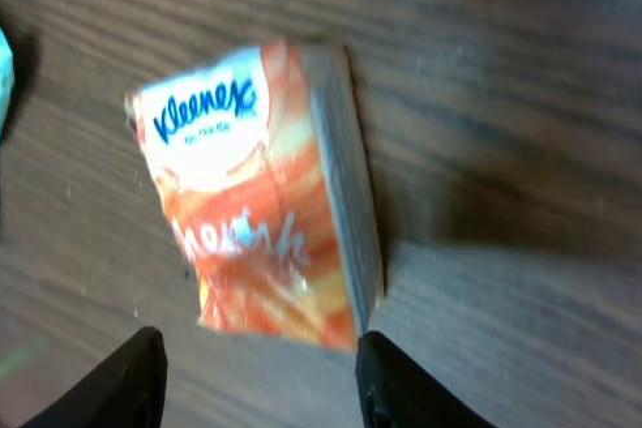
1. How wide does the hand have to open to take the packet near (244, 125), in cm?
5.0 cm wide.
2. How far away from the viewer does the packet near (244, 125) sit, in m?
It's about 0.090 m away.
